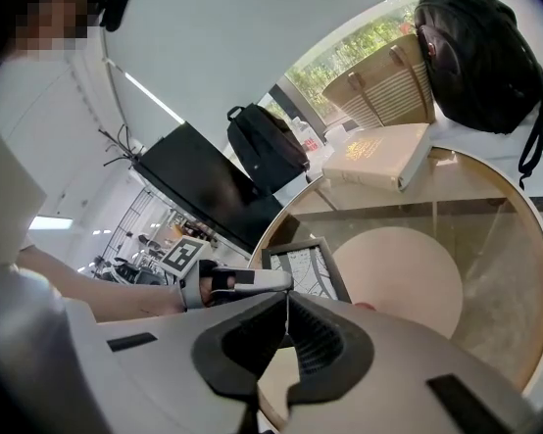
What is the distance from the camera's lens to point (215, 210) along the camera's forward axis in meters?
0.88

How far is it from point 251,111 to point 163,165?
56.5cm

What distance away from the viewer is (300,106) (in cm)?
68.7

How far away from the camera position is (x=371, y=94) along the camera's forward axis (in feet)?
1.00

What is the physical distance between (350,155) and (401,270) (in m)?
0.37

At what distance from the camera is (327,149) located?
0.66m

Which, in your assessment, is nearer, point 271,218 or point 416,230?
point 416,230

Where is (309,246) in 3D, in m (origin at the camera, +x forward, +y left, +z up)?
(0.249, -0.065, -0.051)

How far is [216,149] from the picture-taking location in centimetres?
89.7

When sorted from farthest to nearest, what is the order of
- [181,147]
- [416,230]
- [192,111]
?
[192,111], [181,147], [416,230]

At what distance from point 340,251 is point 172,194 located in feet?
2.89

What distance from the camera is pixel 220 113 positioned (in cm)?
90.9

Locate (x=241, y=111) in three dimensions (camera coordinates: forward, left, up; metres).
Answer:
(0.743, 0.180, 0.600)

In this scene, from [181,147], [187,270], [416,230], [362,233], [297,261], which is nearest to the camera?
[187,270]

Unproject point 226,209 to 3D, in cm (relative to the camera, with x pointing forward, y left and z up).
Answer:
(91.9, 28.0, 4.9)

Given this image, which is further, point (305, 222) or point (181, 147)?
point (181, 147)

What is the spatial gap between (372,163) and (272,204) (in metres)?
0.90

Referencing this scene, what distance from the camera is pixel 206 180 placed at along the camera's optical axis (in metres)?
0.86

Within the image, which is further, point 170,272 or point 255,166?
point 255,166

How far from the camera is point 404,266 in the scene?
12.90 inches

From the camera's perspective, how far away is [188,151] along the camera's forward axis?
2.625 feet

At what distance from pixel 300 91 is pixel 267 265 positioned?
3.094ft

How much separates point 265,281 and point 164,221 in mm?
4776
